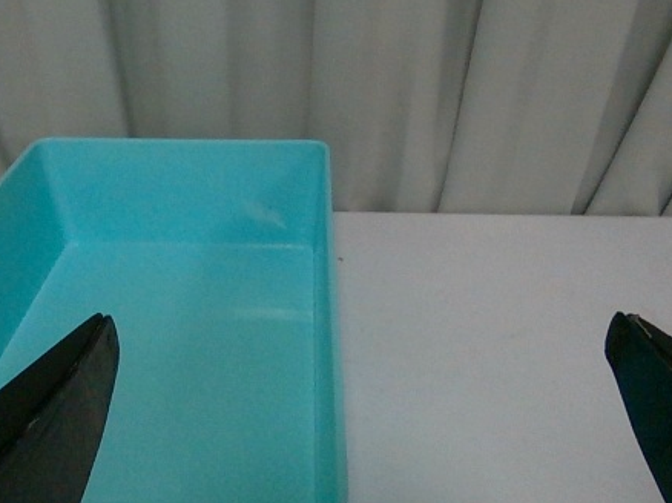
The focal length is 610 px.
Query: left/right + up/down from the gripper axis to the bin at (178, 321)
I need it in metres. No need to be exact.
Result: 0.10 meters left and 0.25 meters down
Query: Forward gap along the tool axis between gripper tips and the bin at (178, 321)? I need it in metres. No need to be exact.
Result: approx. 0.27 meters
